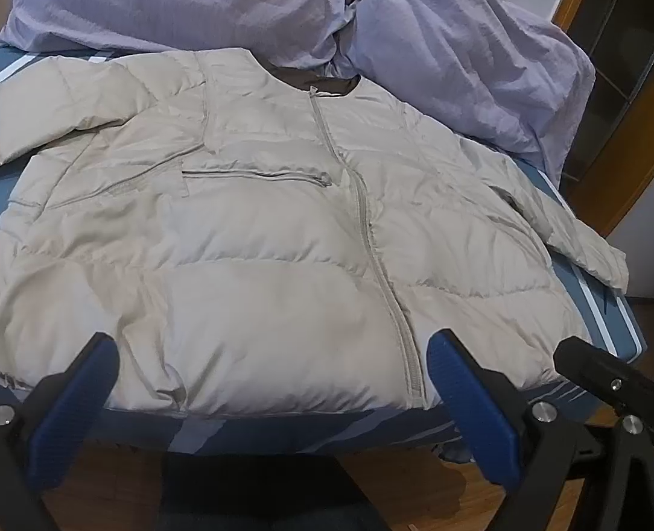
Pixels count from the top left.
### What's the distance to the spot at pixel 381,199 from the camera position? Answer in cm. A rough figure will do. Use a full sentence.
The spot at pixel 381,199 is at a depth of 36 cm.

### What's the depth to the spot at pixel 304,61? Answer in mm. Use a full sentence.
The distance from the camera to the spot at pixel 304,61 is 576 mm.

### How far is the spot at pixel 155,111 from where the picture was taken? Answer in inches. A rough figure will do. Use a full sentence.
The distance between the lens and the spot at pixel 155,111 is 13 in.

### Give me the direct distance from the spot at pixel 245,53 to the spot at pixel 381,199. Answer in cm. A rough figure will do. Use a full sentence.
The distance separating the spot at pixel 245,53 and the spot at pixel 381,199 is roughly 35 cm.

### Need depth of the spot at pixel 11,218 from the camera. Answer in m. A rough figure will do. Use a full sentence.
From the lens, the spot at pixel 11,218 is about 0.20 m away.

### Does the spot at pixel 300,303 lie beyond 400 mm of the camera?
No

